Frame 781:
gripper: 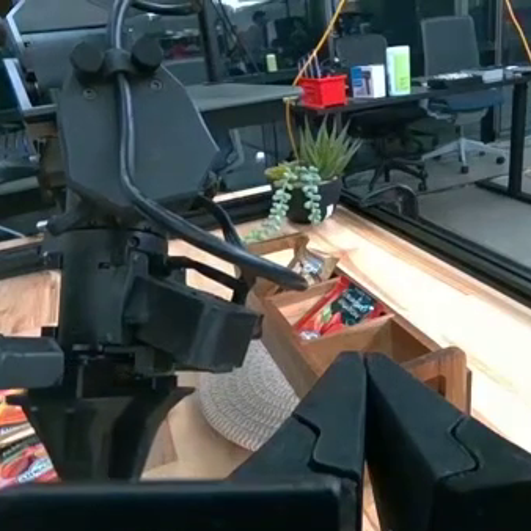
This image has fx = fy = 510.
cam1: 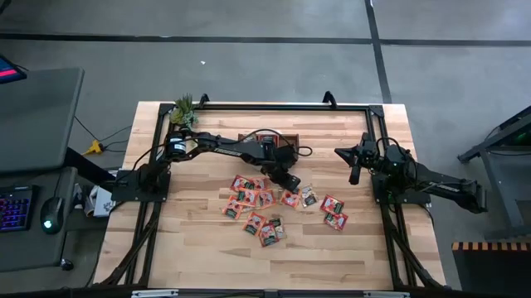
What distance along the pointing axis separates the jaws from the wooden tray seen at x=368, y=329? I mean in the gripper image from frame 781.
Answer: 22.0 cm.
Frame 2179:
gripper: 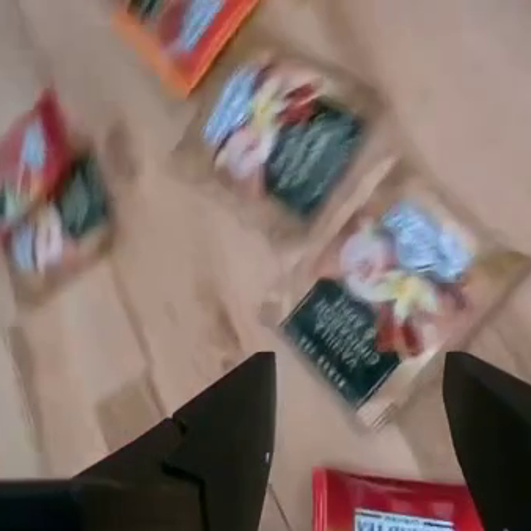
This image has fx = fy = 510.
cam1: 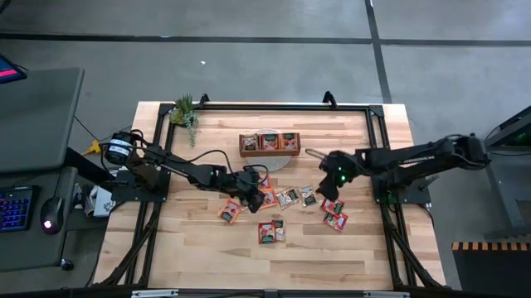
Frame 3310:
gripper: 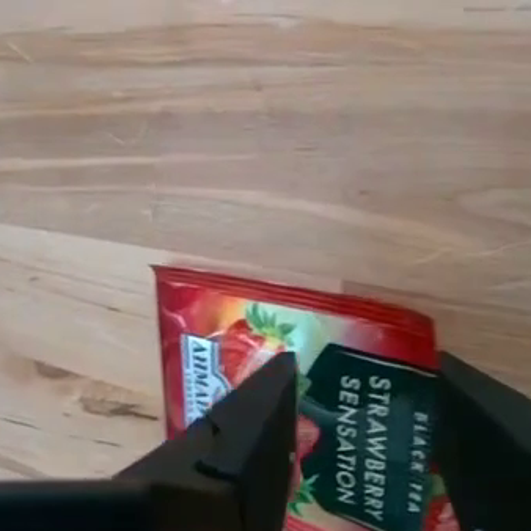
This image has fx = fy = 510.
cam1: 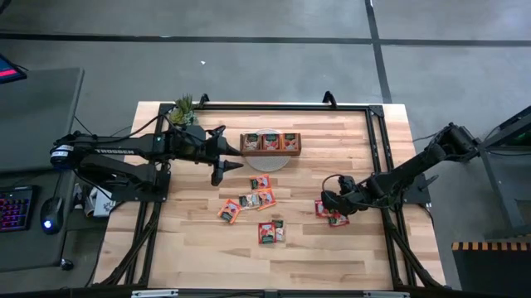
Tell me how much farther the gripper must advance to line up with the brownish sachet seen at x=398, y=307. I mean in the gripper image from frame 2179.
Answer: 6.4 cm.
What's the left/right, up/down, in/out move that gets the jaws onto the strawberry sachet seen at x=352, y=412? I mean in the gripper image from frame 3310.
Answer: 0.4 cm to the left; 0.7 cm down; 0.5 cm back.
